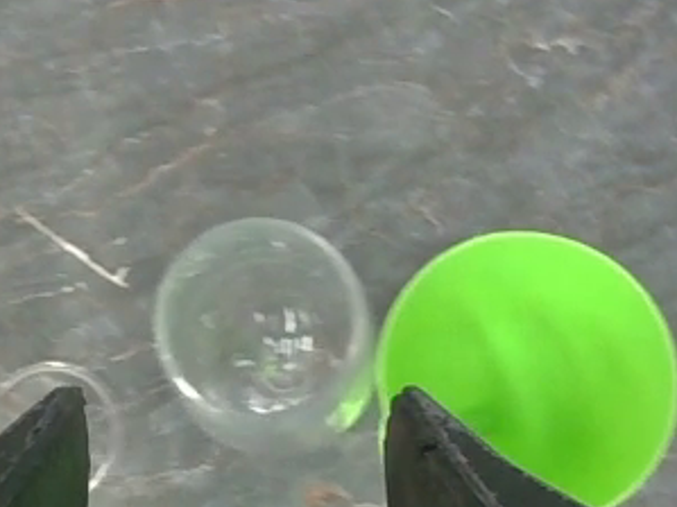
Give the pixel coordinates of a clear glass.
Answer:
[261, 315]

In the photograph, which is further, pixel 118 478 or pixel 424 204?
pixel 424 204

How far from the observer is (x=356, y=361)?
27.2cm

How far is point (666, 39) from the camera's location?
48.8 cm

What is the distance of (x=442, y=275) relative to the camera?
29.1 centimetres

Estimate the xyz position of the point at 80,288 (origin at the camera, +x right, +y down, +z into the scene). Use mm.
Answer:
(-124, 17, 459)

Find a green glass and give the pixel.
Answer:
(528, 361)

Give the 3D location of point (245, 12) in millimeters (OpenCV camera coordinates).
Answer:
(-48, -122, 499)

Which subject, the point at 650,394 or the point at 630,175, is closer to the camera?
the point at 650,394

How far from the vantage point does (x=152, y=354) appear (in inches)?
17.71

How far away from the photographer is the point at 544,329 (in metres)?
0.301

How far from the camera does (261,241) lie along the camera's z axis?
28.2 centimetres

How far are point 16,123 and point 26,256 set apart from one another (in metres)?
0.071

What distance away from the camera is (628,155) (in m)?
0.472

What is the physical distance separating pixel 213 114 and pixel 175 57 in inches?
1.48

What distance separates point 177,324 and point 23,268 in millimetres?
216

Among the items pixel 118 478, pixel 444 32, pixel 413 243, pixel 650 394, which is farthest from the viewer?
pixel 444 32

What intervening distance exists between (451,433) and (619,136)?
1.247 feet

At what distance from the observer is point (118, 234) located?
0.467m
